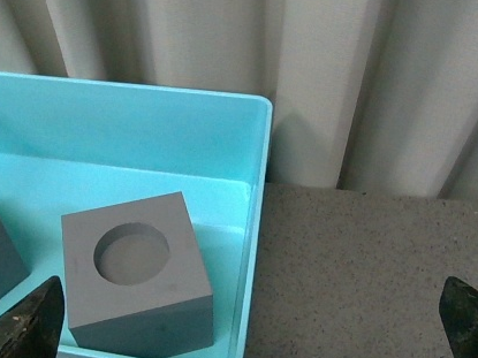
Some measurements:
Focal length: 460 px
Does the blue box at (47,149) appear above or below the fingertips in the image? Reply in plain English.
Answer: The blue box at (47,149) appears above the fingertips in the image.
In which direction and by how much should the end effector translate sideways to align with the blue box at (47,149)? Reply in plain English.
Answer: To line the gripper up with the blue box at (47,149), it needs to move 17.3 centimetres left.
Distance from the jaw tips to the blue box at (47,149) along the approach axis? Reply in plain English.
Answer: The blue box at (47,149) lies ahead of the gripper tips, along the gripper axis, by 35.4 centimetres.
